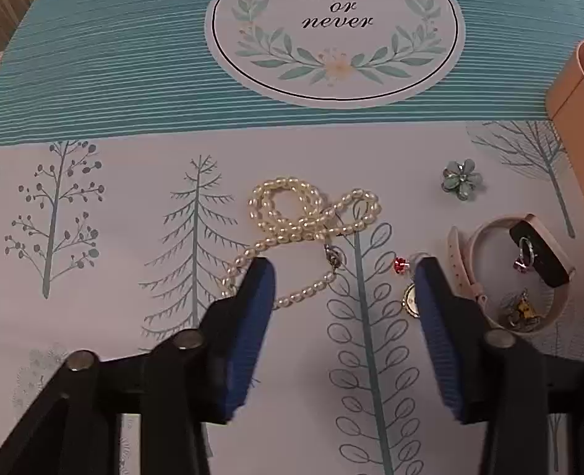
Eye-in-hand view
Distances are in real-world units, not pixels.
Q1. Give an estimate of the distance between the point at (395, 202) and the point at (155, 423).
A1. 16.8 cm.

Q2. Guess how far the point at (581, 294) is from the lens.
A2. 17.1 cm.

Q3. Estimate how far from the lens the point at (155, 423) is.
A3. 6.2 cm.

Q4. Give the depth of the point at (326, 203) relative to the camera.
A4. 20.1 cm.

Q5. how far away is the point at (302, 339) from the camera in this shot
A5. 18.1 cm.

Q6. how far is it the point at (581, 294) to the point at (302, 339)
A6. 15.8 cm.

